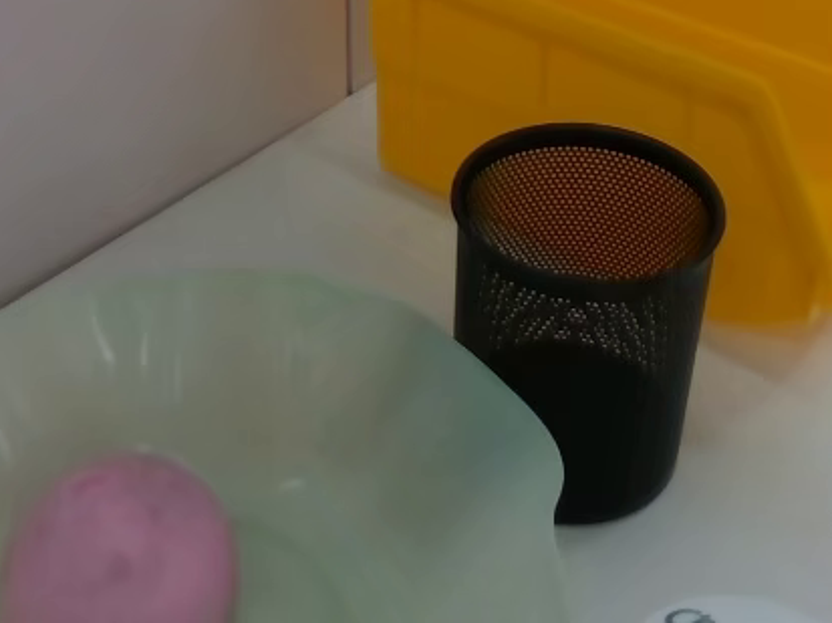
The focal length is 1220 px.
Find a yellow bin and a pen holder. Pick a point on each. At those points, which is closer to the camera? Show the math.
Yellow bin: pixel (663, 59), depth ≈ 41.7 cm
Pen holder: pixel (587, 301), depth ≈ 34.5 cm
Comparison: 34.5 < 41.7
Closer: pen holder
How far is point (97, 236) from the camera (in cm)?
50.8
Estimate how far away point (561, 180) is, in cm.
41.3
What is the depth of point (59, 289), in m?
0.49
